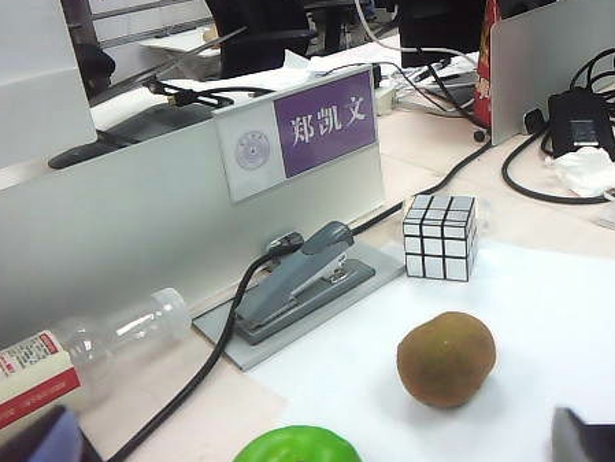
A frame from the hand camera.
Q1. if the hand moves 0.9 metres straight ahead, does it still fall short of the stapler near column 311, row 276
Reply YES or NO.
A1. NO

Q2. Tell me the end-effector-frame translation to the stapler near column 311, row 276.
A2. 0.045 metres to the left, 0.260 metres down, 0.356 metres forward

